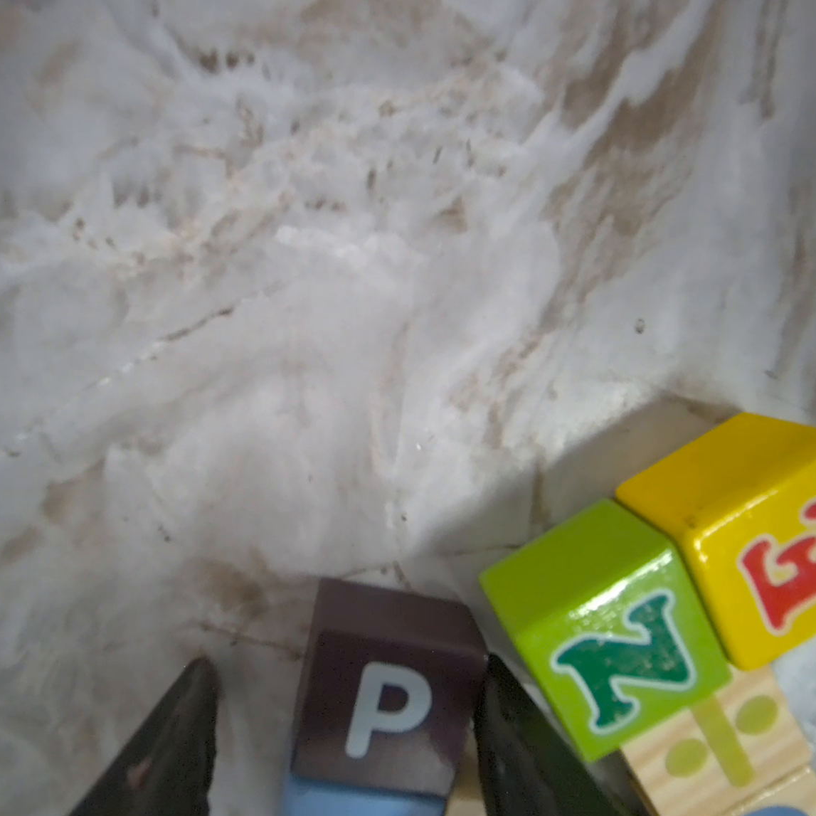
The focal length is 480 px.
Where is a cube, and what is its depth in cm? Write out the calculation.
Location: (392, 669)
Endpoints: (301, 675), (474, 708)
Size in the image = √((474 - 301)² + (708 - 675)²) = 176 px
Real size ≈ 3.1 cm
Distance from the camera = focal length · real size / size in the image = 480 · 3.1 / 176 = 8.5 cm
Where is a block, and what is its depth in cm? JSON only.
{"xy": [758, 497], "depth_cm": 7.6}
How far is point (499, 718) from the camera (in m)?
0.079
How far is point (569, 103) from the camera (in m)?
0.080
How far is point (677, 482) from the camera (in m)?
0.085
